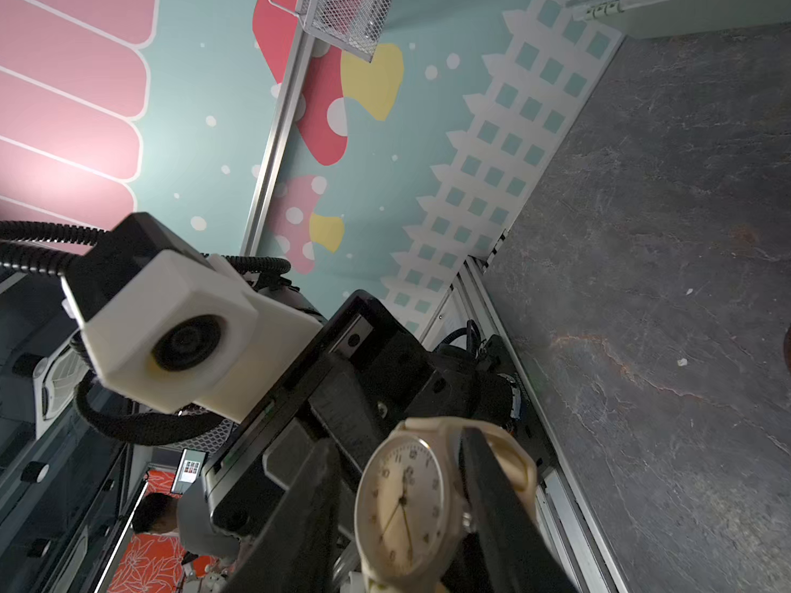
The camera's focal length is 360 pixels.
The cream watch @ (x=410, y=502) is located 1.2 centimetres from the end effector's fingertips.
